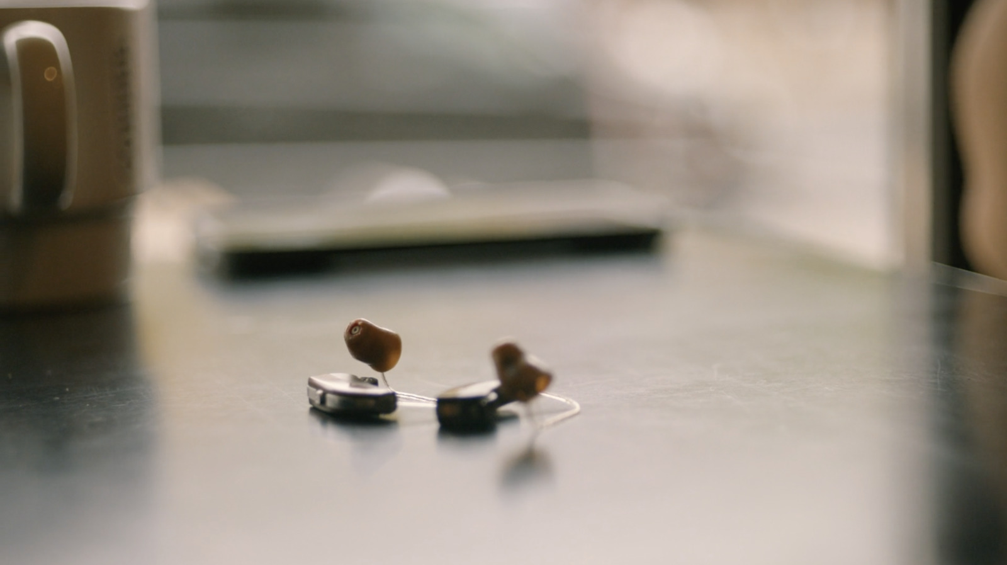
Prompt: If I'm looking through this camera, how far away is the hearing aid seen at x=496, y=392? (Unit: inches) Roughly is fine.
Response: The hearing aid seen at x=496, y=392 sits about 12 inches away.

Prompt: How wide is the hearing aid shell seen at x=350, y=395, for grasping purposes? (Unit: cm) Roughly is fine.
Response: 1 centimeter, roughly.

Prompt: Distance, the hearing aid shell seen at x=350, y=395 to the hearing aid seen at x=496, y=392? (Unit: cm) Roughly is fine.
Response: That's roughly 3 centimeters.

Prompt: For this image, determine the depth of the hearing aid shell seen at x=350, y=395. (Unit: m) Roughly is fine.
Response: 0.31 meters, roughly.

